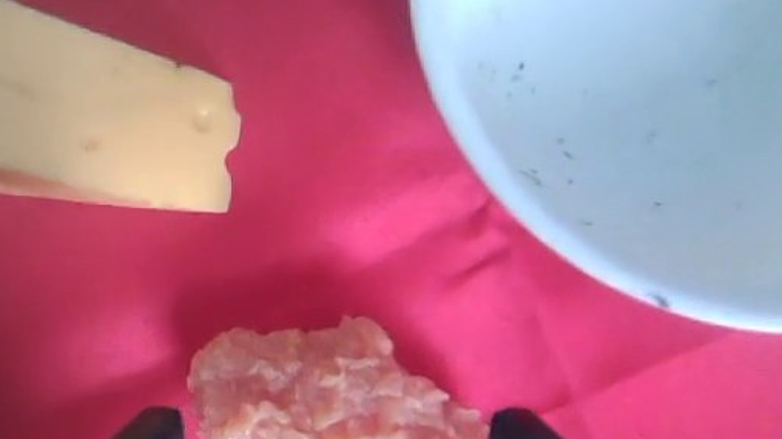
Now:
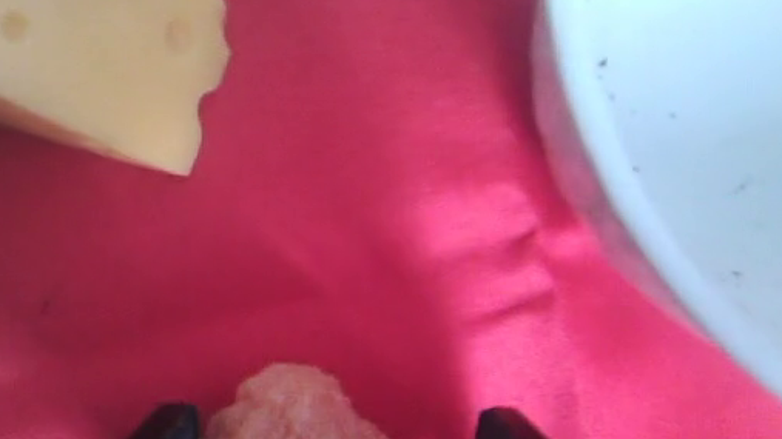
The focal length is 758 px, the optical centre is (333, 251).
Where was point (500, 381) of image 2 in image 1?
[478, 318]
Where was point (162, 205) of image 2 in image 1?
[213, 234]
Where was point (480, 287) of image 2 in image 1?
[452, 252]
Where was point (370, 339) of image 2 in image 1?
[376, 303]
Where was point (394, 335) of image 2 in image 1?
[393, 297]
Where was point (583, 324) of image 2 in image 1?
[537, 266]
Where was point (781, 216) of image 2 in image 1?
[683, 156]
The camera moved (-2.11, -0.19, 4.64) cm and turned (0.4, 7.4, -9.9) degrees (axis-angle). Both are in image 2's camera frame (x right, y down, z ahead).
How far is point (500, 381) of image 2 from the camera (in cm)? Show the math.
Match in image 1: (478, 318)
Lens distortion: small
With the camera's turn undone = (478, 318) rotated by (-0.4, -7.4, 9.9) degrees = (365, 338)
Parallax in x = 365 − 500 = -135 px
Pixels from centre = 365 − 333 = 32 px
Depth = (focal length × move right − pixels from centre × move ahead) / parallax = (758 × (-2.11) − 32 × 4.64) / (-135) = (-1599.38 − 148.48) / (-135) = -1747.86 / (-135) = 12.9 cm
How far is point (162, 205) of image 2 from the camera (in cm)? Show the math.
Match in image 1: (213, 234)
Lens distortion: small
With the camera's turn undone = (213, 234) rotated by (-0.4, -7.4, 9.9) degrees = (115, 209)
Parallax in x = 115 − 162 = -47 px
Pixels from centre = 115 − 333 = -218 px
Depth = (focal length × move right − pixels from centre × move ahead) / parallax = (758 × (-2.11) − (-218) × 4.64) / (-47) = (-1599.38 − (-1011.52)) / (-47) = -587.86 / (-47) = 12.5 cm
